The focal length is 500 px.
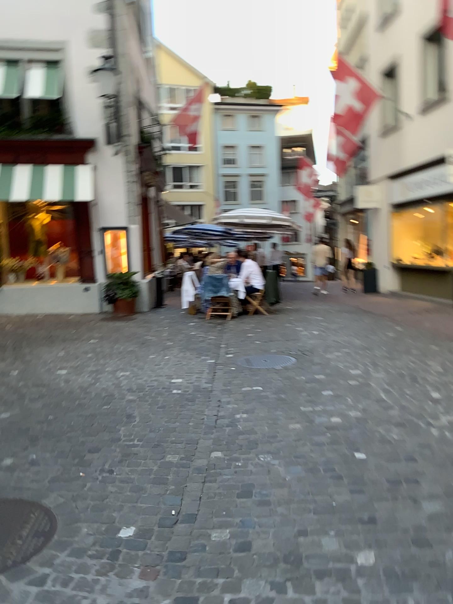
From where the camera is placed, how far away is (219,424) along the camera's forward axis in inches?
152

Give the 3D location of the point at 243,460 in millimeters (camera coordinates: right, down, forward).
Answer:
(112, 1050, 3186)

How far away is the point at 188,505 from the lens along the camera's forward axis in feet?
8.71

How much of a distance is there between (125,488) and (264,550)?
37.4 inches

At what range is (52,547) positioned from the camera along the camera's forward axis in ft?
7.41

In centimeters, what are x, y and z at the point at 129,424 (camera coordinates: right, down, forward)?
(-74, 100, 386)

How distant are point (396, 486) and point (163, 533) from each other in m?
1.30

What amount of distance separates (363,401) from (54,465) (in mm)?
2492

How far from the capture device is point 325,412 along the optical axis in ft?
13.1

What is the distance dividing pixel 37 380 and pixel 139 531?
2982 millimetres

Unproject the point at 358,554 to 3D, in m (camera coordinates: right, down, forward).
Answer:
(0.58, 1.12, 2.17)

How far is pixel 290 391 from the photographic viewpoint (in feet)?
15.1

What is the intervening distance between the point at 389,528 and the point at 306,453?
915 millimetres

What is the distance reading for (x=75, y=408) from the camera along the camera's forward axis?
4.21 meters

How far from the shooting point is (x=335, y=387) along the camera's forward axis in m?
4.66

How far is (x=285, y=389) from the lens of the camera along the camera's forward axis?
469cm

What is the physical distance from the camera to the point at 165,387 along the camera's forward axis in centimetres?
486
